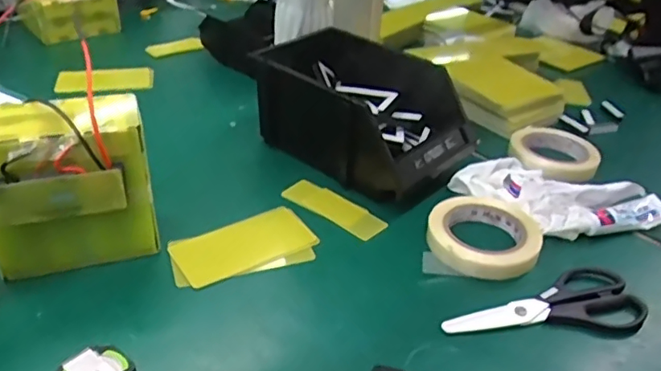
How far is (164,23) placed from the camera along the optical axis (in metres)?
1.170

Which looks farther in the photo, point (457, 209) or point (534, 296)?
point (457, 209)

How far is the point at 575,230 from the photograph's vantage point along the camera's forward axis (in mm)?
616

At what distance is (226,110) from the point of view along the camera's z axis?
2.787 ft

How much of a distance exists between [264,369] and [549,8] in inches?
40.45

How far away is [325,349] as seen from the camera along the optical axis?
478 millimetres

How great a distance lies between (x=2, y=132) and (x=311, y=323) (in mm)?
302

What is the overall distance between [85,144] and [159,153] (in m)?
0.348

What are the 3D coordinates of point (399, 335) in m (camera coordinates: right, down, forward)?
(0.059, 0.129, 0.491)

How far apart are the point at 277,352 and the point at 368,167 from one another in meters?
0.255

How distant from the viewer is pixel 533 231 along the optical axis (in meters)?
0.596

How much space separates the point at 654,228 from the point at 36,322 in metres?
0.655

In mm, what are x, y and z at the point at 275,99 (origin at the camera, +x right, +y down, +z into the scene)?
(-67, -104, 690)

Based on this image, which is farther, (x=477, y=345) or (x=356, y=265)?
(x=356, y=265)

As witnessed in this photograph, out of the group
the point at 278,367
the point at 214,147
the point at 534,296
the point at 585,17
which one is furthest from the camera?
the point at 585,17

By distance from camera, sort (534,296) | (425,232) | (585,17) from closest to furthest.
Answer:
1. (534,296)
2. (425,232)
3. (585,17)

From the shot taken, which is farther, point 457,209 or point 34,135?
point 457,209

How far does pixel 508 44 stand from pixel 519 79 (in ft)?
0.756

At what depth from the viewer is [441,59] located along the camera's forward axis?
1.032m

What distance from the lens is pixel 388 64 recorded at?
0.733m

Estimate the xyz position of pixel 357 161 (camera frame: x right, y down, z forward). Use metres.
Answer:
(0.031, -0.027, 0.653)

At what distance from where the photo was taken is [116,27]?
103.2 cm

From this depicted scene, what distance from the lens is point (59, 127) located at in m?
0.469
